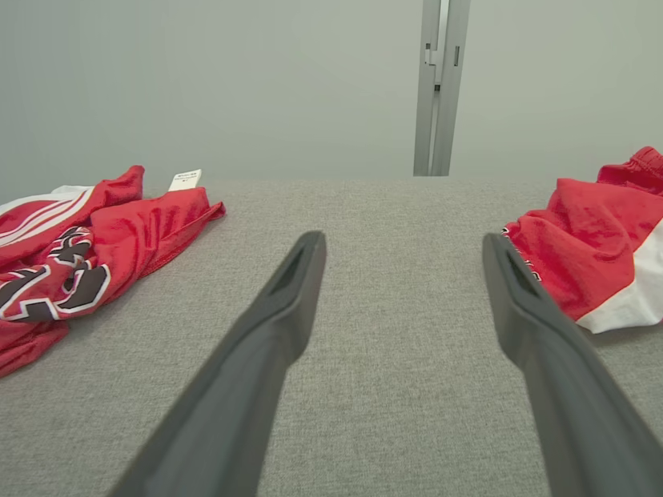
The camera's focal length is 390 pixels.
Relative to the camera, the small white tag at pixel (x=185, y=180) sits at a depth of 0.41 m.
Of the spot at pixel (x=46, y=113) and the spot at pixel (x=465, y=232), the shallower in depth is the spot at pixel (x=465, y=232).
Of the spot at pixel (x=362, y=198) and the spot at pixel (x=658, y=402), the one with the larger depth is the spot at pixel (x=362, y=198).
From where the picture was taken, the spot at pixel (x=347, y=286) is about 0.30 m away.
The spot at pixel (x=303, y=186) sits 0.47 m from the camera.
Measured from the camera, the spot at pixel (x=34, y=18) is 0.68 m away.
The vector from the spot at pixel (x=362, y=198) to the small white tag at pixel (x=185, y=180) has a length of 0.18 m.
